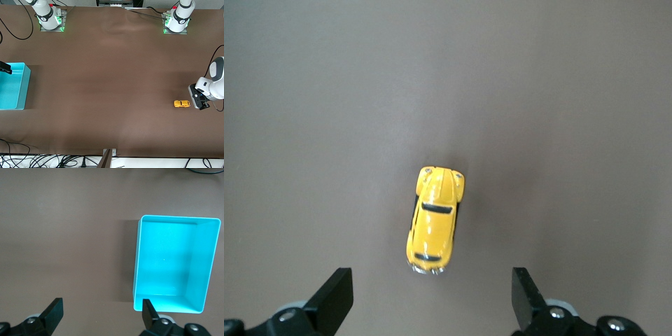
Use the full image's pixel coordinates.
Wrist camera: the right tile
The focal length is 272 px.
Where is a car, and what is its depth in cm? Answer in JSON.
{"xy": [433, 219], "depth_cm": 25.9}
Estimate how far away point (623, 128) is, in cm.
29.4
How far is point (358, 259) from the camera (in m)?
0.289
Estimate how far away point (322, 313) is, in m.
0.117
